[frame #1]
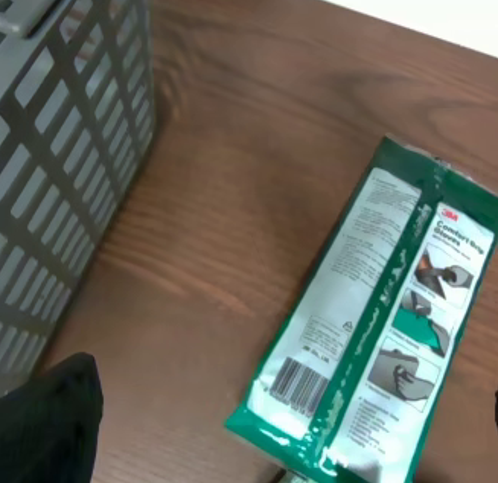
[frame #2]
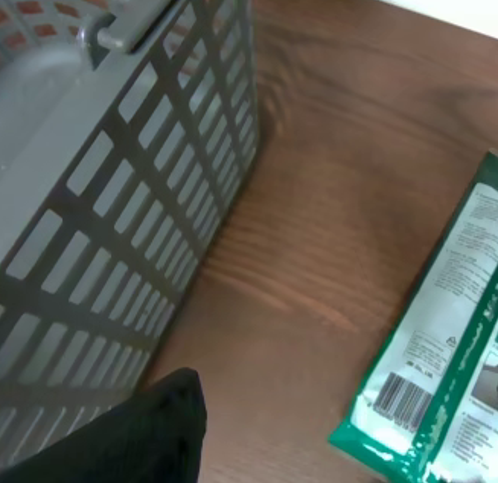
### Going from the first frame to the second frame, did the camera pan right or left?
left

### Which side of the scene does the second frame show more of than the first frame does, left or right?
left

